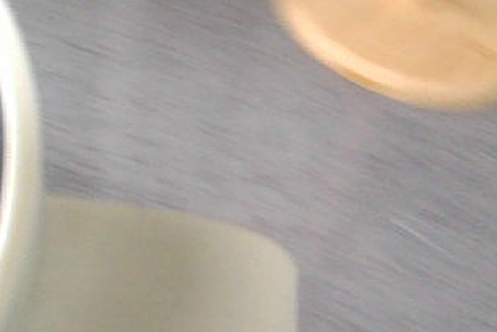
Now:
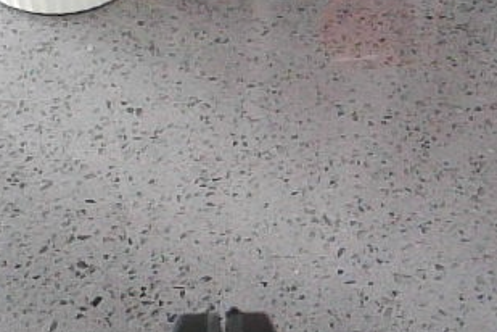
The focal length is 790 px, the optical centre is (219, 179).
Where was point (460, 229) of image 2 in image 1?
out of view
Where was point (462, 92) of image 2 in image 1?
out of view
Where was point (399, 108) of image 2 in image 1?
out of view
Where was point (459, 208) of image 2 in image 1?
out of view
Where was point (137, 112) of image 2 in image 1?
out of view
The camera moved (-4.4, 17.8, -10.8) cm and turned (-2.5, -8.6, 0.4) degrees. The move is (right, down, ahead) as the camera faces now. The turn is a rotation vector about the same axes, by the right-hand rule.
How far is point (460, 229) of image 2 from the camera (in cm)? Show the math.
Same point in image 1: out of view, so can't triangulate
Depth by eye ≈ 26.2 cm
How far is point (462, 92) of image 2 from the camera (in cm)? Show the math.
Same point in image 1: out of view, so can't triangulate
Depth by eye ≈ 30.6 cm
